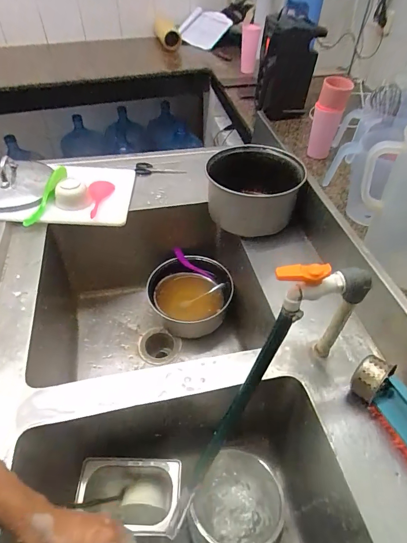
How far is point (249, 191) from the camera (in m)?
0.77
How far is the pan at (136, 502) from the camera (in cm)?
63.2
